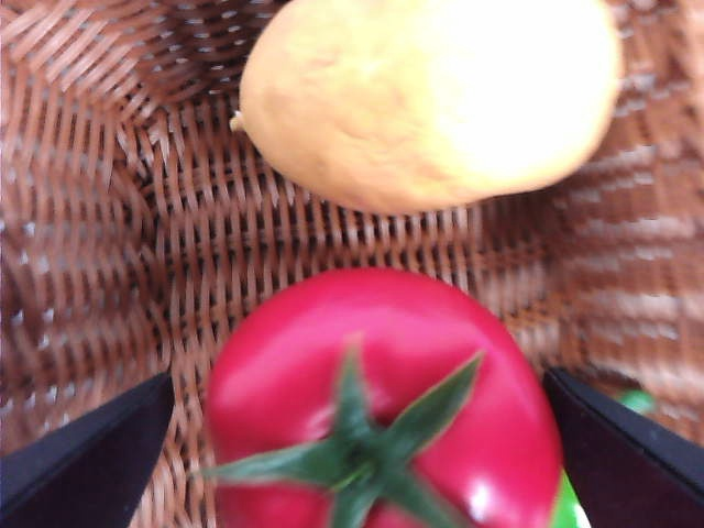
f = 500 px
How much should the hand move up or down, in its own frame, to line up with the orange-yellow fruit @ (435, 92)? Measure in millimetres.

Up by 68 millimetres.

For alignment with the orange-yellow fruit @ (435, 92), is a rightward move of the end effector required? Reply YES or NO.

YES.

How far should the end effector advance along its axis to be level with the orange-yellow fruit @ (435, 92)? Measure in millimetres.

Around 6 millimetres.

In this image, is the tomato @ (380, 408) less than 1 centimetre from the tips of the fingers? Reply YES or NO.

NO.

